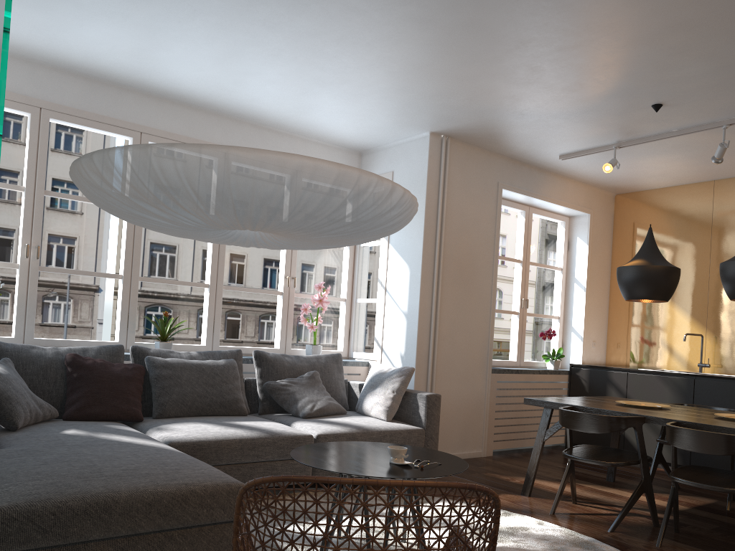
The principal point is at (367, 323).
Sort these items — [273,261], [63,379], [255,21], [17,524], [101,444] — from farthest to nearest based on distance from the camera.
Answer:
[273,261]
[63,379]
[255,21]
[101,444]
[17,524]

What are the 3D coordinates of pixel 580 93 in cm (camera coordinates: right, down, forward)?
(145, -157, 433)

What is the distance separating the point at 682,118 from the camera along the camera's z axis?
4.67 m

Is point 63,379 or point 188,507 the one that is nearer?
point 188,507

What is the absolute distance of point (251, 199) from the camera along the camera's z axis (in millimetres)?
2234

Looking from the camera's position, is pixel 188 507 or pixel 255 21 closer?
pixel 188 507

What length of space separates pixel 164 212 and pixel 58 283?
186 ft

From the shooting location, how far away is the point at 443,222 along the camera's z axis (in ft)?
17.8

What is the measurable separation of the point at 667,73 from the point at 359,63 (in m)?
1.92

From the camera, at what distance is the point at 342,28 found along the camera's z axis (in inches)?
142

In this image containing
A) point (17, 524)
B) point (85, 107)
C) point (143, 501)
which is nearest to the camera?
point (17, 524)

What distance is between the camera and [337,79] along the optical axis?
14.3 feet

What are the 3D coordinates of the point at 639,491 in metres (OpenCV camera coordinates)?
(1.62, 1.00, 3.78)

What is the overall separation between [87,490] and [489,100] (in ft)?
12.0

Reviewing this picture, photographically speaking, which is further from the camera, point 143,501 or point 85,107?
point 85,107

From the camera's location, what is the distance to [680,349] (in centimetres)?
641

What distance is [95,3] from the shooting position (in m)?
3.52

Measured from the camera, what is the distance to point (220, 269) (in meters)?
5.22

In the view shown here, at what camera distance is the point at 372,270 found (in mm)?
53068

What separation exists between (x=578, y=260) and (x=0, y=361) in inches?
217

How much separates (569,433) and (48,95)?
4.23 m

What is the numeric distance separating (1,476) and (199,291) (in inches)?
2069

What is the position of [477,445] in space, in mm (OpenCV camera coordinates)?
(1006, 1121, 5796)
